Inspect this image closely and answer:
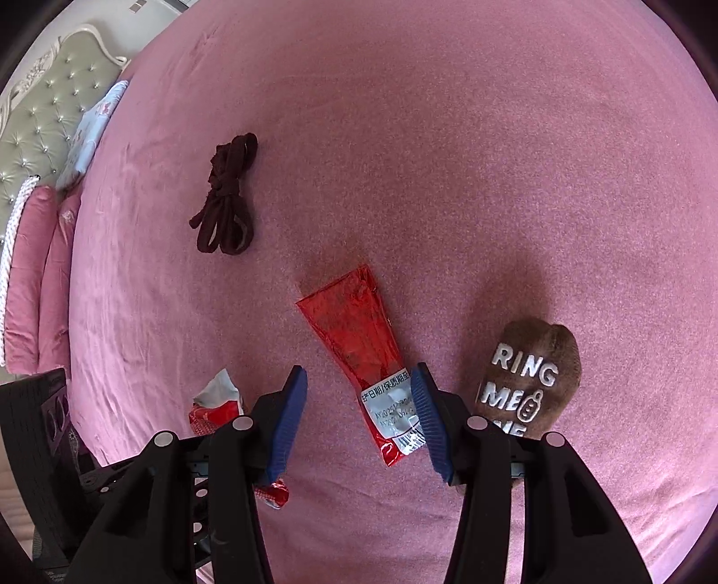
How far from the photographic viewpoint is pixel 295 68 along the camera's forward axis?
0.19 m

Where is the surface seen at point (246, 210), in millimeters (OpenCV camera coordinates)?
(-81, -66, 181)

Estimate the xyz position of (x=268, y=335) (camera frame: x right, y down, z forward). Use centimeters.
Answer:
(-6.0, 2.3, 17.9)

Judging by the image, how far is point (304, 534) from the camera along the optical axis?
165mm

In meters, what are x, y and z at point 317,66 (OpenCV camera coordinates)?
(-0.036, -0.210, 0.178)

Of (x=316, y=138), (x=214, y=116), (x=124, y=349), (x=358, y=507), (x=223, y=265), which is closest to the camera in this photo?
(x=358, y=507)

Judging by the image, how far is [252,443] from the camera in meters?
0.07

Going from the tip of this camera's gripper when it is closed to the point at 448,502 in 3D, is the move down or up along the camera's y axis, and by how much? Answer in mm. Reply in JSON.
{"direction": "down", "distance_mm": 85}

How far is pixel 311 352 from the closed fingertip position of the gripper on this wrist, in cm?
4.7

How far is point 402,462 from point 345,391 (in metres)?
0.06

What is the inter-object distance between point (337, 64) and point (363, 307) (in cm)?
20.9

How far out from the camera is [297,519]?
16.7 centimetres

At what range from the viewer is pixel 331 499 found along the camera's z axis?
0.16 metres

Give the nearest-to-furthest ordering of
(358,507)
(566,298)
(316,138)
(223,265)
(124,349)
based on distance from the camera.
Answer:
(566,298)
(358,507)
(316,138)
(223,265)
(124,349)

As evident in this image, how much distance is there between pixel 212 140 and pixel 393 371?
277 millimetres

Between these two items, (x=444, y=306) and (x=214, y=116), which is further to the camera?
(x=214, y=116)

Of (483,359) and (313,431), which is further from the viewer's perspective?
(313,431)

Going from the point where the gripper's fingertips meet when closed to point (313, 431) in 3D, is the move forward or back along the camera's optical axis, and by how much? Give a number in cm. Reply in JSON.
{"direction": "forward", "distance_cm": 3.5}

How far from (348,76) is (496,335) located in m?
0.21

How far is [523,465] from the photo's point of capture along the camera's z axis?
2.46 inches

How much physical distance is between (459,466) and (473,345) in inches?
3.08

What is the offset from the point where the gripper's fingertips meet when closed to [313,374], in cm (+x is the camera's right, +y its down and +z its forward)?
(-2.8, 0.8, 3.6)

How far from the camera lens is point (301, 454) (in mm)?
166

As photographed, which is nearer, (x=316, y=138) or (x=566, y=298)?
(x=566, y=298)

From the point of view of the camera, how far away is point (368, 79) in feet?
0.53

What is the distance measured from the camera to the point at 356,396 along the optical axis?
0.502 feet

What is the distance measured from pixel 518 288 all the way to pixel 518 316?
1.4 centimetres
